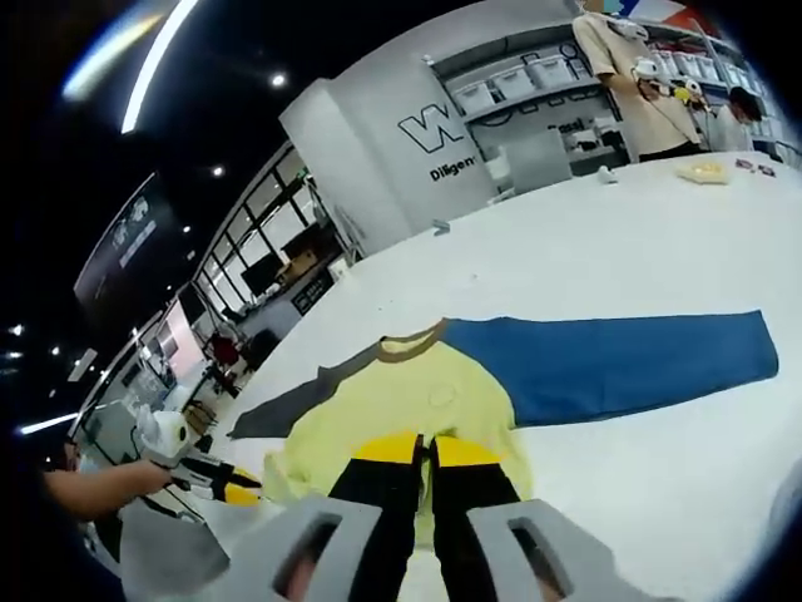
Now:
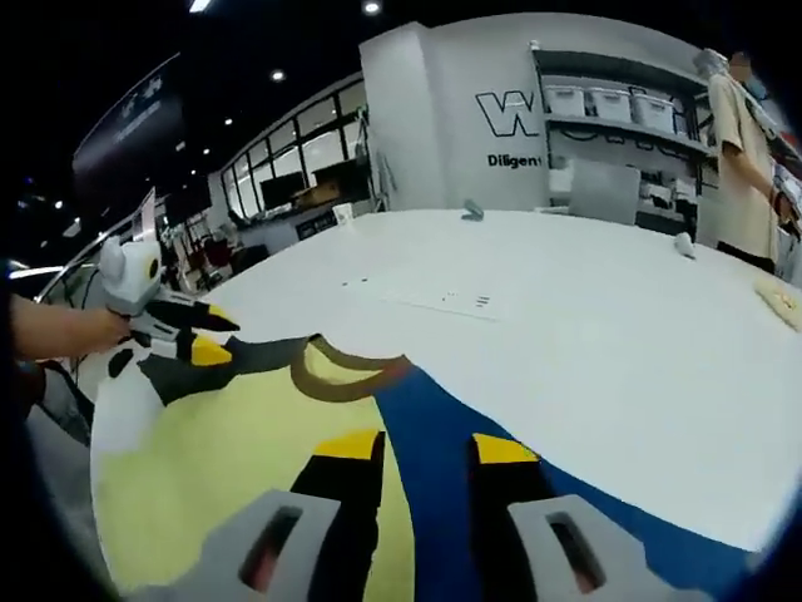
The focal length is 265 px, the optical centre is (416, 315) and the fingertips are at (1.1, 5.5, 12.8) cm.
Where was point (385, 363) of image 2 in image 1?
[433, 327]
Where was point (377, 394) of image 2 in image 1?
[440, 338]
